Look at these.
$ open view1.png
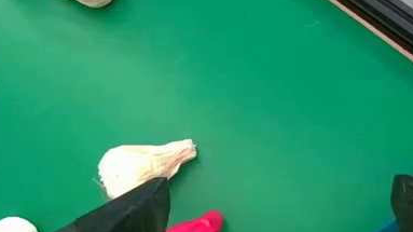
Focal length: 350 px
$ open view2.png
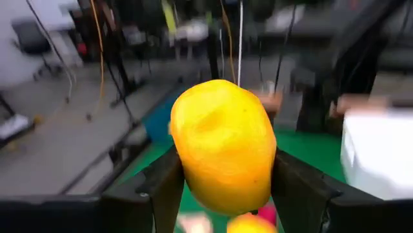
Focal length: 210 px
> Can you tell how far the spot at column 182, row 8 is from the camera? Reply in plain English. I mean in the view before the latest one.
It's roughly 0.328 m from the lens.
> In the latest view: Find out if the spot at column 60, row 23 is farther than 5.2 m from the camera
No
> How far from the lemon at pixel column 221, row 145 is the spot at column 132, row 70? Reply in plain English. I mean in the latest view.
Straight line: 3.549 m.
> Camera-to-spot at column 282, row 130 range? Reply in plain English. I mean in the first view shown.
0.265 m from the camera.
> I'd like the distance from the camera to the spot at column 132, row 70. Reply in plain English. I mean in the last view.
Approximately 3.321 m.
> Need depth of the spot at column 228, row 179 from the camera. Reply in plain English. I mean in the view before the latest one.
Estimated at 0.258 m.
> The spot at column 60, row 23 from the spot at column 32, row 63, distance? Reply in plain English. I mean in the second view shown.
About 0.912 m apart.
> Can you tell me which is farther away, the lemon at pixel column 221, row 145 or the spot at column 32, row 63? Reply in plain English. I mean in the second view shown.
The spot at column 32, row 63.
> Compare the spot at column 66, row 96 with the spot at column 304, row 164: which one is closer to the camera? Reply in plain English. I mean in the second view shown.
The spot at column 304, row 164, by the look of it.
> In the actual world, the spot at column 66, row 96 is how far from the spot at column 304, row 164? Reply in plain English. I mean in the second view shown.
Just about 3.576 m.
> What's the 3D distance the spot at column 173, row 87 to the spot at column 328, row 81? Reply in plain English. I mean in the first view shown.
Estimated: 0.127 m.
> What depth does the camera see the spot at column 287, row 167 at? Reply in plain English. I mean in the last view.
I'd say 0.082 m.
